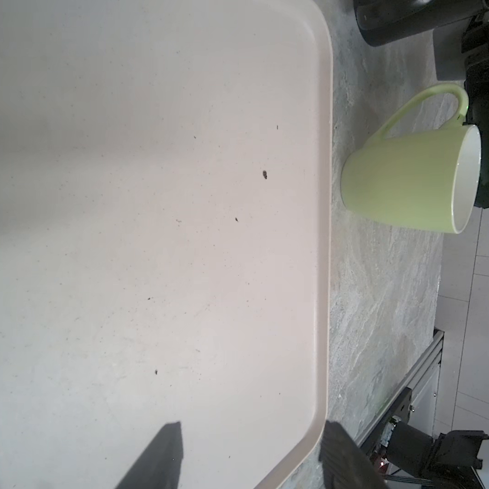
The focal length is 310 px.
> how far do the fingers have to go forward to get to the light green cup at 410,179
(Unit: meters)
About 0.197 m, forward only.
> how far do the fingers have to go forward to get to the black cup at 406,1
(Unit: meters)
About 0.248 m, forward only.
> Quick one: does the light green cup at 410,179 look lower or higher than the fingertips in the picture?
In the picture, the light green cup at 410,179 appears higher than the fingertips.
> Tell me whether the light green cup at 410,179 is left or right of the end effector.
For the light green cup at 410,179, it's right.
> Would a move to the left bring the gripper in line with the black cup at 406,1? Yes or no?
no
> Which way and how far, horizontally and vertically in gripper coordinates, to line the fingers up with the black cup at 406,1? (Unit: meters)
You'd move 0.129 m right and 0.152 m up.
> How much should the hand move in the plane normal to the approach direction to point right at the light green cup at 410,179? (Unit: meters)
You'd move 0.136 m right and 0.029 m up.
